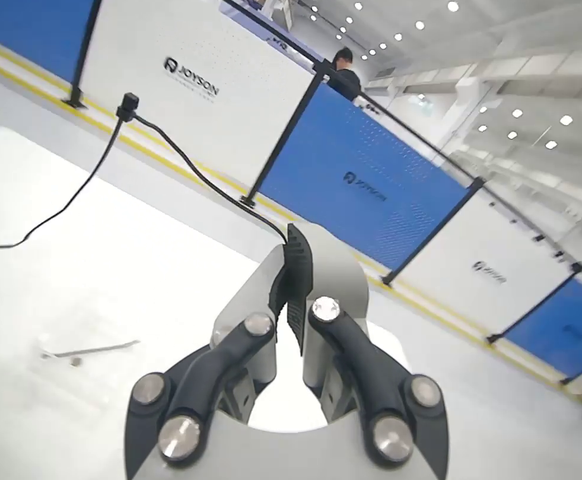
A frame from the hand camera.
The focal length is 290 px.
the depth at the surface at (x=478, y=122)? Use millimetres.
About 4724 millimetres.

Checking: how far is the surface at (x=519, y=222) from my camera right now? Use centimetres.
About 233.7 centimetres.

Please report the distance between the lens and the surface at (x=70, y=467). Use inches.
About 9.4 inches.

